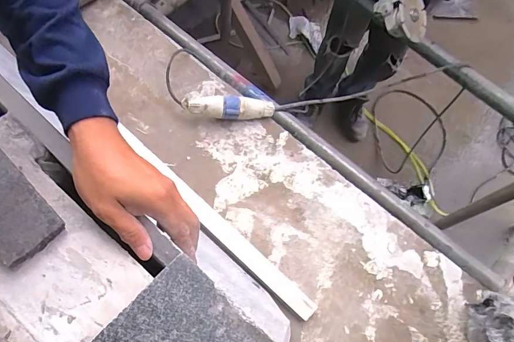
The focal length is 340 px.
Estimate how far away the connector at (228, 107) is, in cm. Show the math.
Endpoints: (182, 104), (275, 110)
Physical size ≈ 21.6 cm
Apparent size = √((275 − 182)² + (110 − 104)²) = 93 px
Distance from the camera = focal length × physical size ÷ apparent size = 340 × 21.6 ÷ 93 = 79.0 cm
